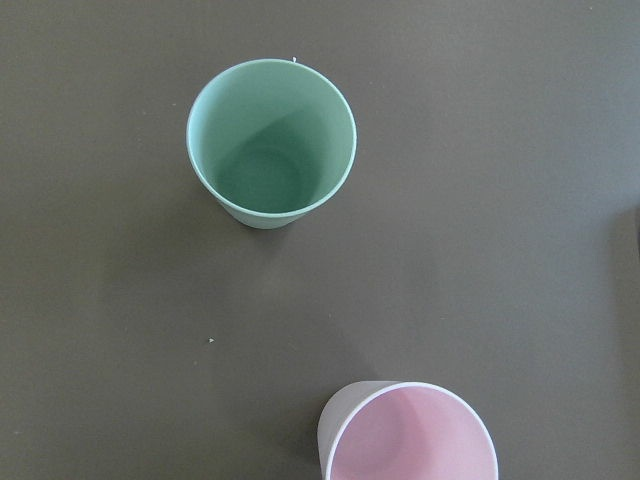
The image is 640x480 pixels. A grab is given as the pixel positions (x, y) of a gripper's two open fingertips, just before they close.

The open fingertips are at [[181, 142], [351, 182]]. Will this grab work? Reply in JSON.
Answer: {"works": true}

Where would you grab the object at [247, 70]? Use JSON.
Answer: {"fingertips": [[180, 140], [353, 175]]}

